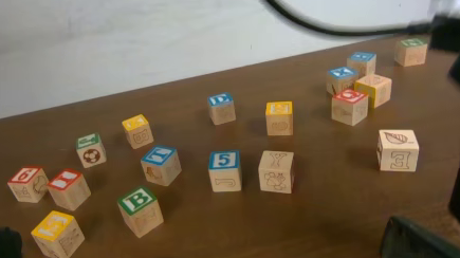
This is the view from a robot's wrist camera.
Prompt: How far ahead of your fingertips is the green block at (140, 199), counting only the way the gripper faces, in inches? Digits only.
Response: 7.4

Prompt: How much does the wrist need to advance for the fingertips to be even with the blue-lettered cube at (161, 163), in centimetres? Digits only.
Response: 23.9

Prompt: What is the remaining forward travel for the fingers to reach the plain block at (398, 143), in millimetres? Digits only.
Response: 209

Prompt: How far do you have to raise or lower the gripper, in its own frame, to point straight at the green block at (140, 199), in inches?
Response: 5.3 down

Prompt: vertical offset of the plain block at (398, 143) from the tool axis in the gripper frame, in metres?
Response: 0.086 down

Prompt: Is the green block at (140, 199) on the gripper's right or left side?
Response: left

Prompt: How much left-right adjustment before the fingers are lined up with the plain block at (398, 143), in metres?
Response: 0.195 to the right

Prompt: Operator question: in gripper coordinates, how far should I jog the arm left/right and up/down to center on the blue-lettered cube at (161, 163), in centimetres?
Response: 3.1 to the left, 12.8 down

